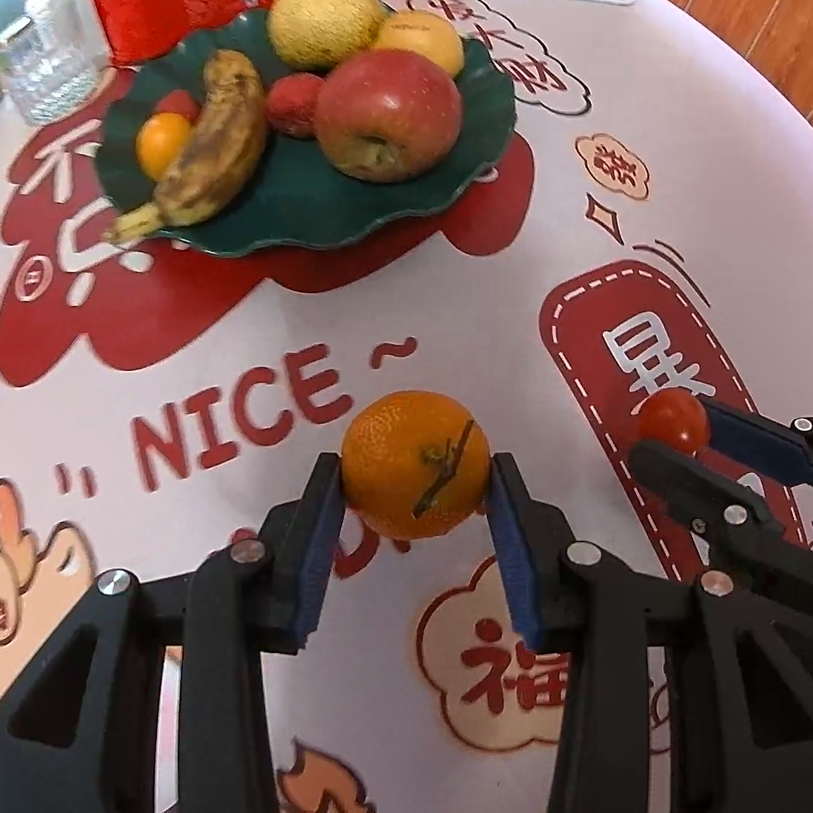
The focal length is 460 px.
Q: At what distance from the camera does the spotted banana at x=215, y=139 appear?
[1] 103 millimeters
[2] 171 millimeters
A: 2
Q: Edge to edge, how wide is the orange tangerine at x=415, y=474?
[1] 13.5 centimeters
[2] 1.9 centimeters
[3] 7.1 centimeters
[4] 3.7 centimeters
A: 4
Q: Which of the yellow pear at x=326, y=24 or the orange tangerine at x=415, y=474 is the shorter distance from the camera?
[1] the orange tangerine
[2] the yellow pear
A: 1
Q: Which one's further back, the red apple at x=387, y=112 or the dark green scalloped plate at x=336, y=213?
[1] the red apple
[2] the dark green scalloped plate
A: 2
